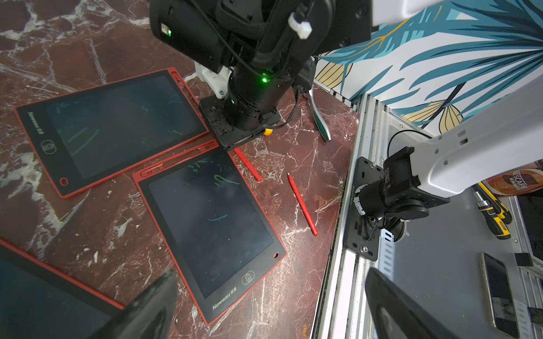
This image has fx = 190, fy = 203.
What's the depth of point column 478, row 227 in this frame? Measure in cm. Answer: Estimated at 48.7 cm.
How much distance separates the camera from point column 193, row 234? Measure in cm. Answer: Its depth is about 27.7 cm.
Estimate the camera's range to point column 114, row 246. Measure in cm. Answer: It's about 24.5 cm away.
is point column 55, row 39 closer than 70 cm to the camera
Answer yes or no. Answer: Yes.
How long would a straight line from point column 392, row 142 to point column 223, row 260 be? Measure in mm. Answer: Best guess: 494 mm.
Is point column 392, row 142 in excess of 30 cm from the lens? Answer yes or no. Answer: Yes.
